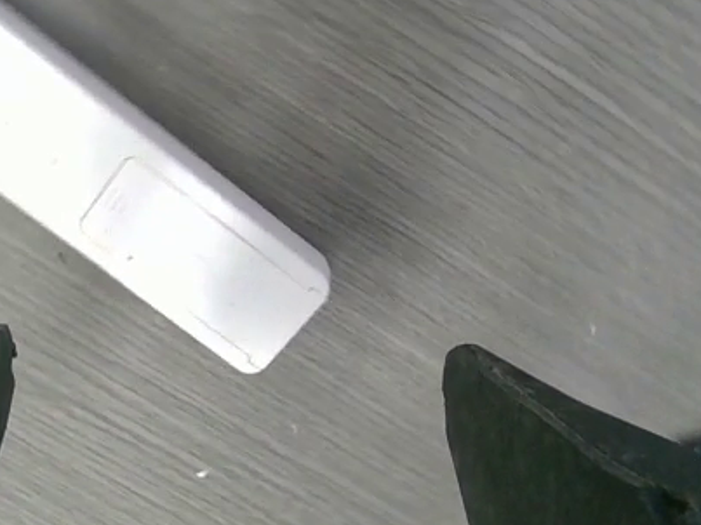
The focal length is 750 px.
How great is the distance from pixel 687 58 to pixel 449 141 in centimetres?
6.2

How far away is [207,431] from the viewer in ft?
0.75

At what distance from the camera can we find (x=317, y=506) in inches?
9.36

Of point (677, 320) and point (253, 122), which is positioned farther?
point (677, 320)

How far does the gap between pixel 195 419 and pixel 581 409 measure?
0.14 metres

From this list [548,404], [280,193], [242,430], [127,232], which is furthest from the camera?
[242,430]

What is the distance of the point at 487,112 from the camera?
0.669 ft

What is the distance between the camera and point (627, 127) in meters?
0.21

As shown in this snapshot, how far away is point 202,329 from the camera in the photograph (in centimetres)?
19.5

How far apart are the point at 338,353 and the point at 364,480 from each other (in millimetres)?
44

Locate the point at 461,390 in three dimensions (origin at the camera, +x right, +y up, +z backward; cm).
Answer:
(2.0, -2.3, -14.0)

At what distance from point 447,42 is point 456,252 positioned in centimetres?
5.6

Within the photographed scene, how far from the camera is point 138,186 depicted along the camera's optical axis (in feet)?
0.60

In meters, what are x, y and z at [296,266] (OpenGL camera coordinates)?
(-0.014, -0.001, -0.193)

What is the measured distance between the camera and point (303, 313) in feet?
0.64

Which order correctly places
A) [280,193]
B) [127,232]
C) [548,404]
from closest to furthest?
[548,404], [127,232], [280,193]

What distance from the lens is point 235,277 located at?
0.628ft

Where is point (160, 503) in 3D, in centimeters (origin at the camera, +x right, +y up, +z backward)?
(-6.1, -7.7, -23.4)

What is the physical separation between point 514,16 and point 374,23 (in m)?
0.04

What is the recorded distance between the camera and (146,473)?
0.23 metres

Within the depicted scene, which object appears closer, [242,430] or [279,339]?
[279,339]

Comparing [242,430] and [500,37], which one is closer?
[500,37]

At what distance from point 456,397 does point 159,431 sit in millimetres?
117
